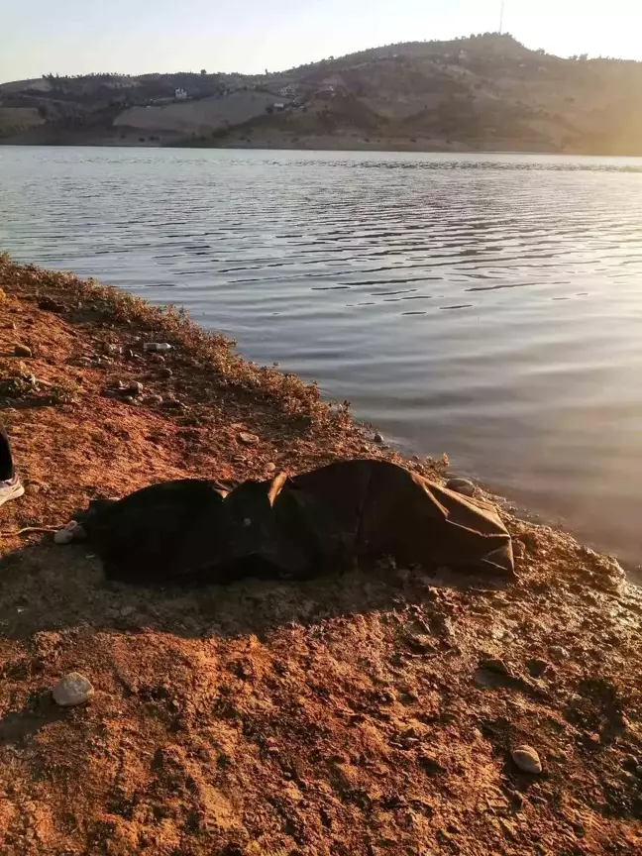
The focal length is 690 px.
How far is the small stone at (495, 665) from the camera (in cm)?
401.6
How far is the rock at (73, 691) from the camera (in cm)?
330.3
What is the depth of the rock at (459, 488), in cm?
637.5
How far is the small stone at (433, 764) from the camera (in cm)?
328.1
